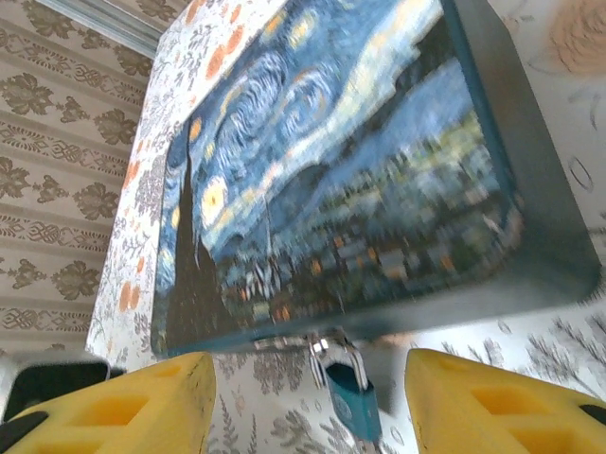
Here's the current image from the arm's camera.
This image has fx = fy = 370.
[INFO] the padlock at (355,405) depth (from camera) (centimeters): 14.3
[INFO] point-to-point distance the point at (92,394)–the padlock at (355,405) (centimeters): 10.2
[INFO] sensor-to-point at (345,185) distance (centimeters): 9.9
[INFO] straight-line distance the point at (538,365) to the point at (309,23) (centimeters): 14.1
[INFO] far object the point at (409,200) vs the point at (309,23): point at (309,23)
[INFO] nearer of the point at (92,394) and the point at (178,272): point at (92,394)
